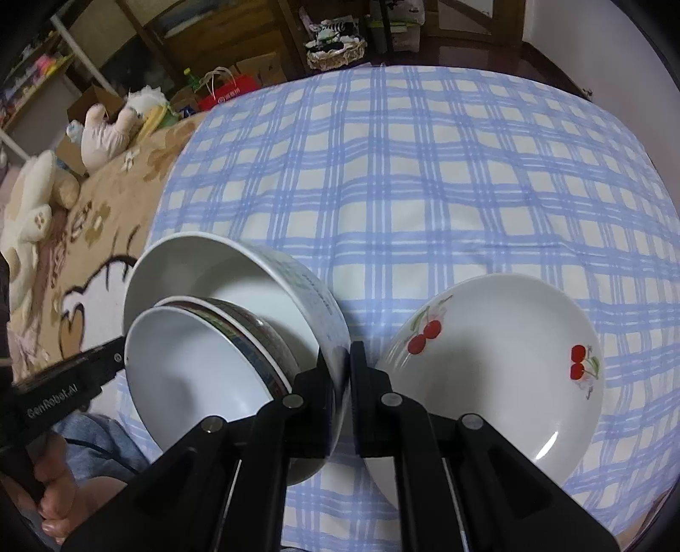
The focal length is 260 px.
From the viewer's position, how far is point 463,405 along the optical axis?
6.18 inches

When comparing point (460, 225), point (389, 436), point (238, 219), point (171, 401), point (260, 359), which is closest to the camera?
point (389, 436)

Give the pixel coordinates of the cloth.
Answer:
(425,170)

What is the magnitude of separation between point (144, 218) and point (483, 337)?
0.460 meters

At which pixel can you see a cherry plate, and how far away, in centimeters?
(502, 365), 15.7 centimeters

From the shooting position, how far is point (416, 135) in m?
0.242

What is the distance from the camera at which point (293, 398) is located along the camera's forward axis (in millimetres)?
78

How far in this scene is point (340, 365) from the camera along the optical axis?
0.106m

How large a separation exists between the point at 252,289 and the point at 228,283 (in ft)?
0.054

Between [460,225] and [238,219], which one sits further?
[238,219]

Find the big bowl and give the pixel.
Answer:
[221, 272]

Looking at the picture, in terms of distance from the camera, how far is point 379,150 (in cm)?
24.2

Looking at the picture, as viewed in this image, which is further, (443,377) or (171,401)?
(443,377)

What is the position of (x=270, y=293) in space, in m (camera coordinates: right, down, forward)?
(-0.040, 0.007, 0.152)

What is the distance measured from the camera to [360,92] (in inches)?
11.13

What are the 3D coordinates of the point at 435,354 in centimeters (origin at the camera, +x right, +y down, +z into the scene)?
(6.7, 5.1, 16.9)

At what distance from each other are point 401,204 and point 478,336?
12.5 centimetres

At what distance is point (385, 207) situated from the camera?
0.715 ft

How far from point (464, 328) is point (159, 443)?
0.705 ft

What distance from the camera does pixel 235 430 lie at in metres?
0.067
